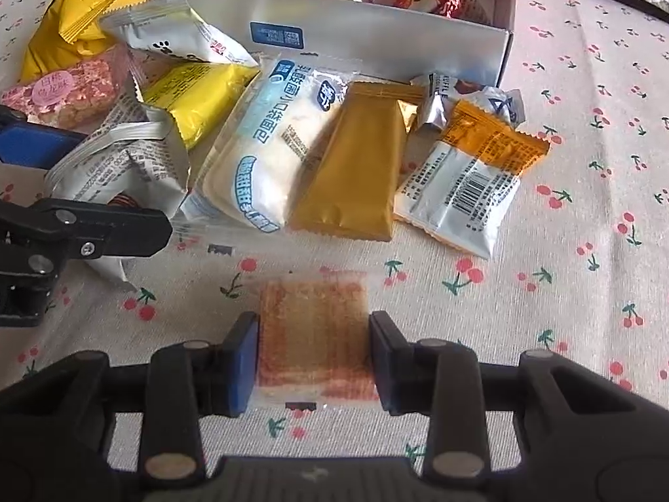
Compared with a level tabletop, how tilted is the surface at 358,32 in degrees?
88
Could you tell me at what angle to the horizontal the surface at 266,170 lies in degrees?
47
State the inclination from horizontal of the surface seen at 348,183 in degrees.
1
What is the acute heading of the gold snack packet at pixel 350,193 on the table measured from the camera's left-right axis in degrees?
74
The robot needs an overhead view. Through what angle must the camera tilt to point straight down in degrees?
34
